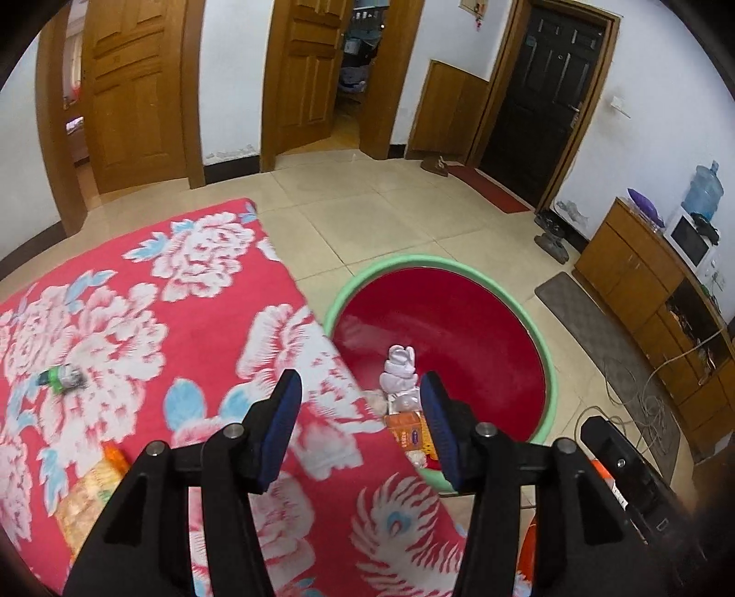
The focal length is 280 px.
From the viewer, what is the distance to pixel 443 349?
1.337 feet

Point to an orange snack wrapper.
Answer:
(87,496)

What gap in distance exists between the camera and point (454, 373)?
16.42 inches

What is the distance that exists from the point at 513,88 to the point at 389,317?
2.685 meters

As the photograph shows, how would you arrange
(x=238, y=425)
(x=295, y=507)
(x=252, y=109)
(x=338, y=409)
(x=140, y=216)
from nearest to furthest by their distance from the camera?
(x=238, y=425) → (x=295, y=507) → (x=338, y=409) → (x=140, y=216) → (x=252, y=109)

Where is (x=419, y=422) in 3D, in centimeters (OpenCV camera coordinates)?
(7.8, 16.9, 37.1)

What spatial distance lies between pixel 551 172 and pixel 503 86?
0.905 metres

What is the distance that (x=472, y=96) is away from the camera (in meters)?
1.774

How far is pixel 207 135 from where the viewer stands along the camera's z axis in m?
1.168

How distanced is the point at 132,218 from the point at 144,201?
0.180m

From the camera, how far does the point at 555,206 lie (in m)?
1.765

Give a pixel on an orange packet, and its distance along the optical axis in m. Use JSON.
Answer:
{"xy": [407, 427], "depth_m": 0.366}

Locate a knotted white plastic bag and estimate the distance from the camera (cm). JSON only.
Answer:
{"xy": [401, 368], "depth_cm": 43.2}

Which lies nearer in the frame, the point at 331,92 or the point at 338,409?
the point at 338,409

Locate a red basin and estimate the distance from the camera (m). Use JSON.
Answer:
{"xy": [460, 331], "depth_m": 0.368}

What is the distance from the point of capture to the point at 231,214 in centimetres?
29.5

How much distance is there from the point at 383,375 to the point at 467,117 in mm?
2472

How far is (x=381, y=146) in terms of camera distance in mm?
1900

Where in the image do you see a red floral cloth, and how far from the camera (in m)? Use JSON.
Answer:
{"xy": [193, 322], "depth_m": 0.195}

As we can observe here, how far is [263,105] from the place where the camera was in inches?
48.01

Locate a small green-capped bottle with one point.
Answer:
(62, 379)

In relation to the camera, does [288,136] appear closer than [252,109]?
No

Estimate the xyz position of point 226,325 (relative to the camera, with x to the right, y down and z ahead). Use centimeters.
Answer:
(-10.6, 1.6, 20.0)
